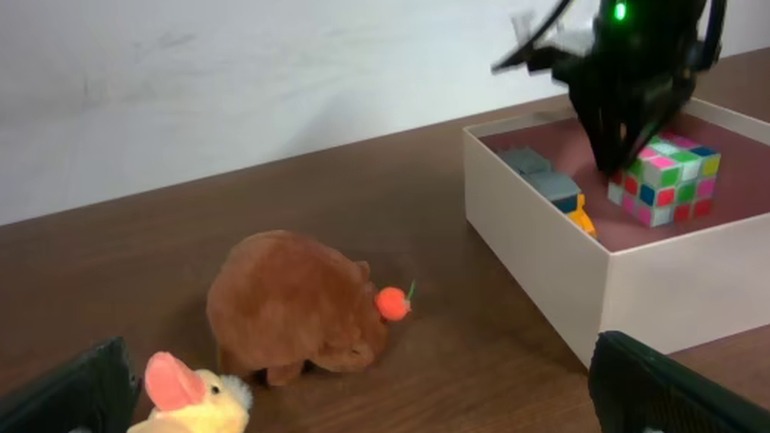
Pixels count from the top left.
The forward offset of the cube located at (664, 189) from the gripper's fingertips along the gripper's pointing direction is 27.4 cm.
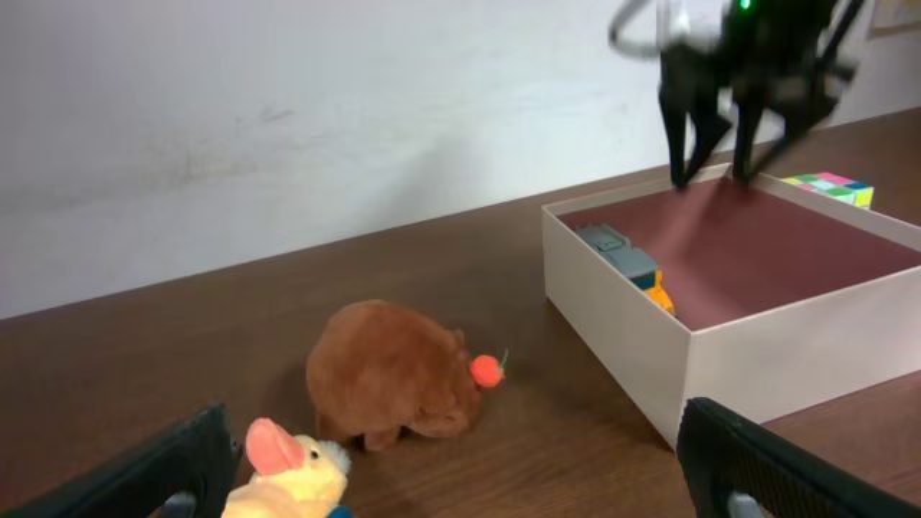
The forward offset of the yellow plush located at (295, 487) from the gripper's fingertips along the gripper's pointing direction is 9.4 cm.
